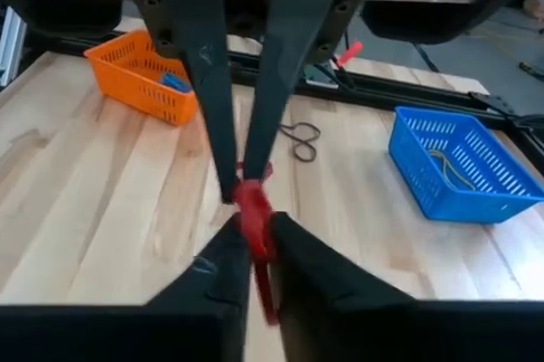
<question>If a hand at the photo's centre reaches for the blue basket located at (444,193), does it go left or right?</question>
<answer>right</answer>
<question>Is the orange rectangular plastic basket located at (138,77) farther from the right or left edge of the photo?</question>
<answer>right</answer>
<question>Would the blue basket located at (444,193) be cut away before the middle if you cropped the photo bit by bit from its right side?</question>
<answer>yes</answer>
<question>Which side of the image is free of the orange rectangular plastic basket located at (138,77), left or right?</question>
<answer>right</answer>
